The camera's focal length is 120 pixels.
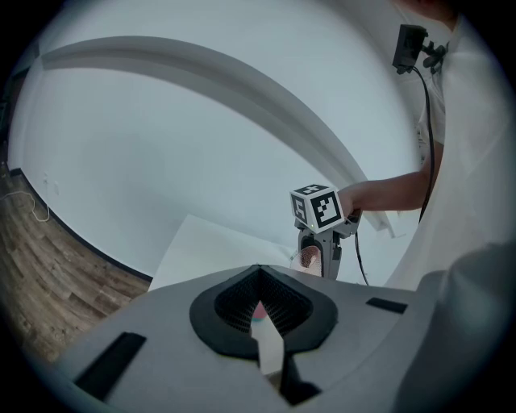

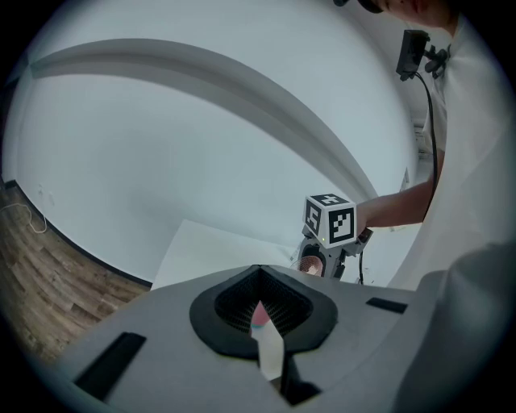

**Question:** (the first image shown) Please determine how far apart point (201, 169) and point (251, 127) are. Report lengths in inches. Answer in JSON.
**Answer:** {"answer_in": 13.2}

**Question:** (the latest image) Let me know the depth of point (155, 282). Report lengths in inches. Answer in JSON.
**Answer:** {"answer_in": 8.8}

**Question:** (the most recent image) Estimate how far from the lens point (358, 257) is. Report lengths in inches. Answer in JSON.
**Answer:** {"answer_in": 56.1}

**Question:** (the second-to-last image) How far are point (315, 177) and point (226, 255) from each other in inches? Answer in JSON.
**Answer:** {"answer_in": 27.7}

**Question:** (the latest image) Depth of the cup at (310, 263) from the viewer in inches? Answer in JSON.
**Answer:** {"answer_in": 10.2}

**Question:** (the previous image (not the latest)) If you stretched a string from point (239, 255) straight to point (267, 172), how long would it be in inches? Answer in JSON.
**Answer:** {"answer_in": 17.8}

